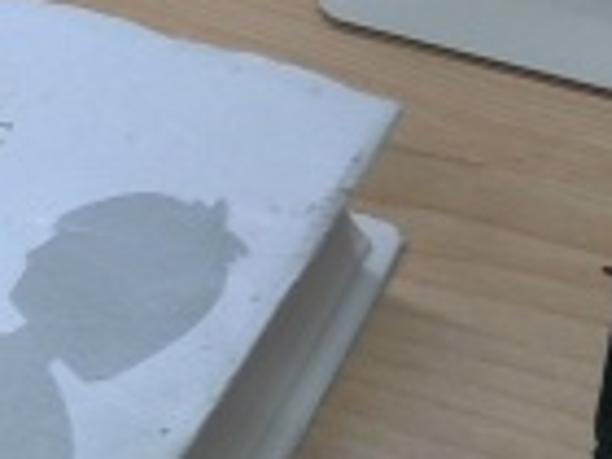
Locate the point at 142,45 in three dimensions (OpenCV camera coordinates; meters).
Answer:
(-0.028, -0.031, 0.159)

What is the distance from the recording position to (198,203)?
13.7 centimetres

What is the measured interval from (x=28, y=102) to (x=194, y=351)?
2.24 inches

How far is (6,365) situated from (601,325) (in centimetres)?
10.1

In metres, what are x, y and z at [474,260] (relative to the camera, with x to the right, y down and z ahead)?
(0.030, 0.006, 0.180)

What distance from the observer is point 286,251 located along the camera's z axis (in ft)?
0.431

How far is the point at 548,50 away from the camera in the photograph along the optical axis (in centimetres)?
20.8

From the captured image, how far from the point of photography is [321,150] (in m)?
0.142

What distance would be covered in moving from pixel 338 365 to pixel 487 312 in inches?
1.10

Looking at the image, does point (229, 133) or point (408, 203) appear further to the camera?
point (408, 203)

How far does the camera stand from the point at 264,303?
0.127m

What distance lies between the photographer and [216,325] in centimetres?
12.5

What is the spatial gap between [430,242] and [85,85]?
2.80 inches

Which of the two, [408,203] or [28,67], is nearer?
[28,67]

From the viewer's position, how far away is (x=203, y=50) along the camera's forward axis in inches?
6.19

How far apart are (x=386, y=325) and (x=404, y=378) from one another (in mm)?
11

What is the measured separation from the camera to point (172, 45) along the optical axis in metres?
0.158

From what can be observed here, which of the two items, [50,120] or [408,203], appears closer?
[50,120]

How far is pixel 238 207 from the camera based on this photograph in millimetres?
136

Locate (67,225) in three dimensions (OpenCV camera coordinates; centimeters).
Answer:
(-3.5, -0.1, 13.6)

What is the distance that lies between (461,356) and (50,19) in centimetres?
9.3
